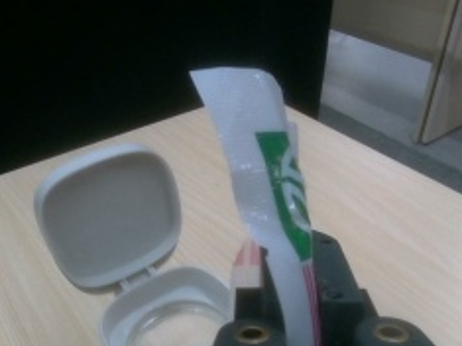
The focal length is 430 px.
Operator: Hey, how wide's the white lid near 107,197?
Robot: 7.4 cm
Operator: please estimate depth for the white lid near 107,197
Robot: 22.2 cm
